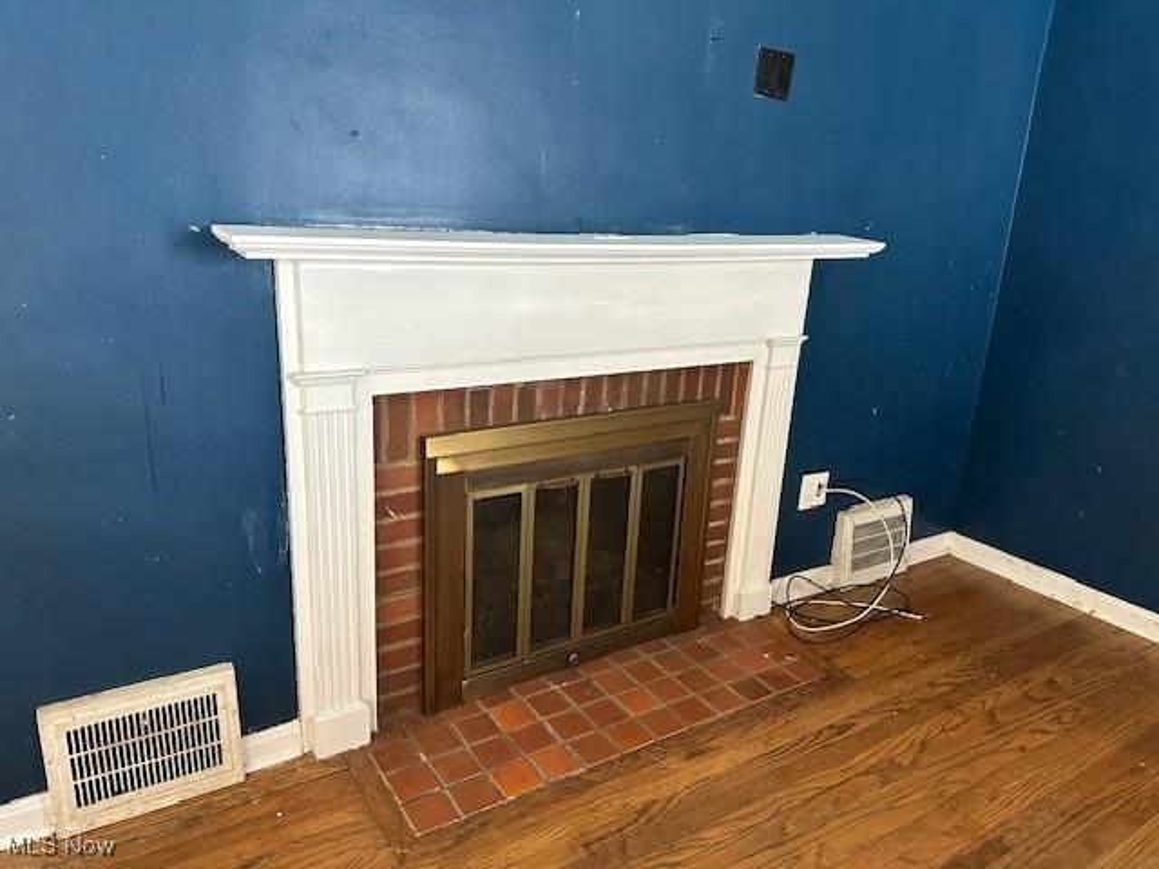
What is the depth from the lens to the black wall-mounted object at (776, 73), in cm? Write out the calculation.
Opposite edges: (777, 48), (769, 99)
Actual size parallel to the image plane ≈ 12.8 cm
Size in the image = √((777 − 769)² + (99 − 48)²) = 52 px
Focal length ≈ 860 px
Distance from the camera = focal length × actual size ÷ size in the image = 860 × 12.8 ÷ 52 = 211.7 cm
